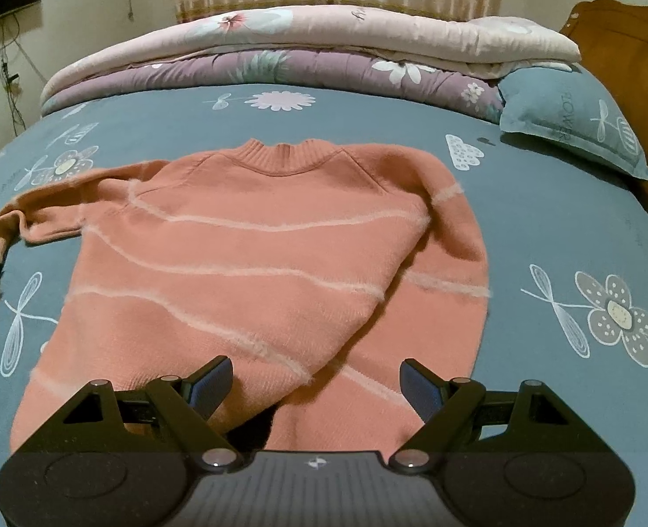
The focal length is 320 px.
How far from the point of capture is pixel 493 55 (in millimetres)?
586

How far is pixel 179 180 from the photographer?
40.1cm

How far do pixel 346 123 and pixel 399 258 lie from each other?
1.246ft

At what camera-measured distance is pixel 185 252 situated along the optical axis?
309 mm

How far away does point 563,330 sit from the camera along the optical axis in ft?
0.875

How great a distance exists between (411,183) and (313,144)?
0.135 m

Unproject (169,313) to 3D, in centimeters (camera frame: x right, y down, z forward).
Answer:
(-9.7, 3.0, 18.6)

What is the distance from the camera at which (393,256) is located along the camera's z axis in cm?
27.7

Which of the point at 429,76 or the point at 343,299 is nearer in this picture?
the point at 343,299

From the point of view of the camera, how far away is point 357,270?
26.5cm

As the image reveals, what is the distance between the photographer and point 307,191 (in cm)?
37.7

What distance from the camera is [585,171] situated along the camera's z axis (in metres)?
0.545

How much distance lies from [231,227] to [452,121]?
1.780 ft

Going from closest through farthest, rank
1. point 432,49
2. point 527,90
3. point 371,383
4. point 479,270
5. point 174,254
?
point 371,383, point 479,270, point 174,254, point 527,90, point 432,49

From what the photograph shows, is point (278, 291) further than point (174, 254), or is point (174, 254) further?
point (174, 254)

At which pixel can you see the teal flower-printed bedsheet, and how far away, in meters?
(547, 231), 0.378 meters

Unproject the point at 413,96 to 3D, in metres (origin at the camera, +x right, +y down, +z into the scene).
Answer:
(0.213, -0.400, 0.686)

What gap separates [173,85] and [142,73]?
0.467ft
